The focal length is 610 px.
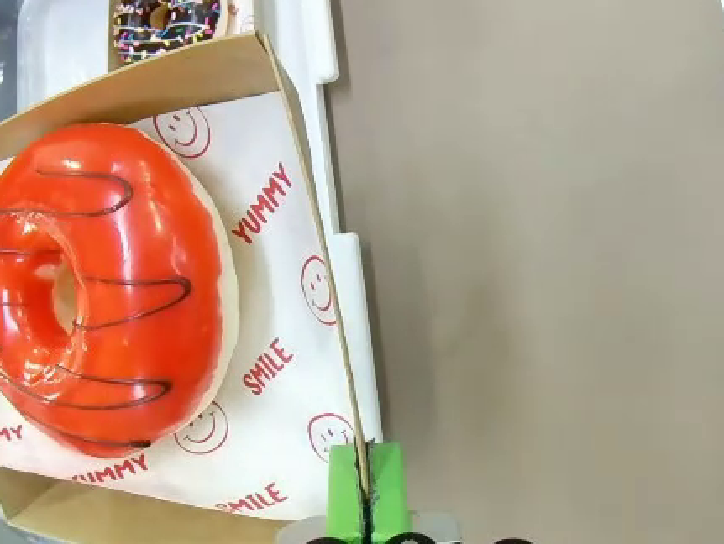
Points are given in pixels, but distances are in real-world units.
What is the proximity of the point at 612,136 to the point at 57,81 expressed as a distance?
44.6cm

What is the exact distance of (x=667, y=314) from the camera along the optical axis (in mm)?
340

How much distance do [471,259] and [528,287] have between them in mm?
40

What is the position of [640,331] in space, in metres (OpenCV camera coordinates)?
(0.172, 0.035, 0.346)

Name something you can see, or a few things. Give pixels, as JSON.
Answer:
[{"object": "paper liner", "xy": [278, 308]}, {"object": "cardboard box", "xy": [304, 188]}, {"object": "red donut", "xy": [103, 291]}]

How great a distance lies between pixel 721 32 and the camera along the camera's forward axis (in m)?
0.311

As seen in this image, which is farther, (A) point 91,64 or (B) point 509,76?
(A) point 91,64

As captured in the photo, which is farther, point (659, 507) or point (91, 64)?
point (91, 64)

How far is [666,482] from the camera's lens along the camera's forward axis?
347mm

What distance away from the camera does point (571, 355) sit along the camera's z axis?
36.2 centimetres

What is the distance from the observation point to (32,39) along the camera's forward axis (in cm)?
46.4

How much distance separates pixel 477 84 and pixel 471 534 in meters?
0.302

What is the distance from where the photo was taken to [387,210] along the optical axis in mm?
394

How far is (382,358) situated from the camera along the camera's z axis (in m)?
0.403

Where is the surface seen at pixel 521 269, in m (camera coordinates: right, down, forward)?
(0.099, -0.002, 0.368)

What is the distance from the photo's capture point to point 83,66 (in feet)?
1.510

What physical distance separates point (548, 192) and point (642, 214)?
6.0 cm
